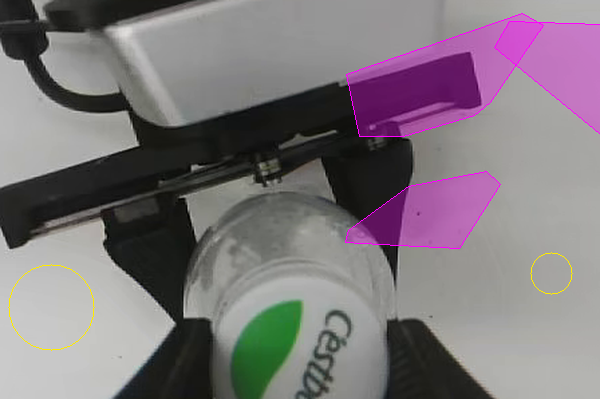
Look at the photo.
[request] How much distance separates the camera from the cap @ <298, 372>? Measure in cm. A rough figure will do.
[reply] approx. 11 cm
